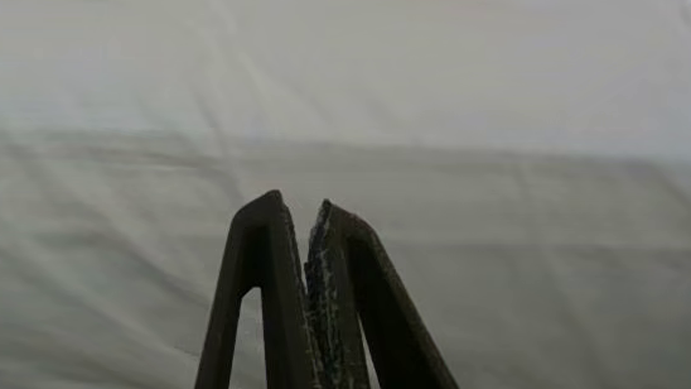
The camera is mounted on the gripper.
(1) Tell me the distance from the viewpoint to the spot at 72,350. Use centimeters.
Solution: 50.6 cm
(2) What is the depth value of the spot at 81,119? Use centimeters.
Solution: 46.8 cm
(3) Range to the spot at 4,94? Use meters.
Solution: 0.476 m
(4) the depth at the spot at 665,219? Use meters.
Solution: 0.486 m
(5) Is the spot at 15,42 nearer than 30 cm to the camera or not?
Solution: no
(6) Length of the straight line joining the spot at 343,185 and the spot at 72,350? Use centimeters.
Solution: 20.7 cm
